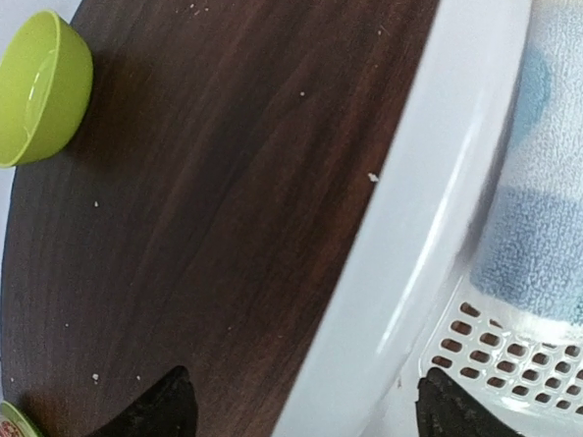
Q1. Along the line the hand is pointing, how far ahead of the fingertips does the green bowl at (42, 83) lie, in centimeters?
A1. I'd say 15 centimeters.

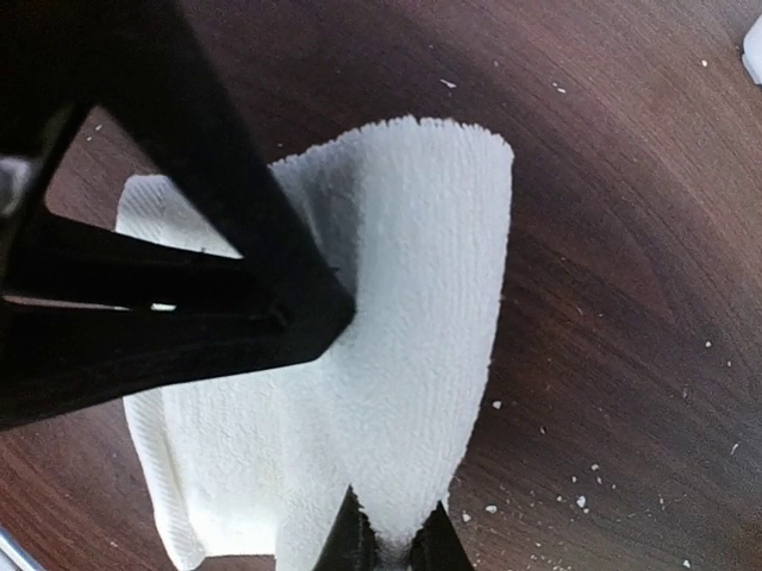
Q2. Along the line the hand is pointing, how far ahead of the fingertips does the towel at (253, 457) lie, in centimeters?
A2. I'd say 2 centimeters.

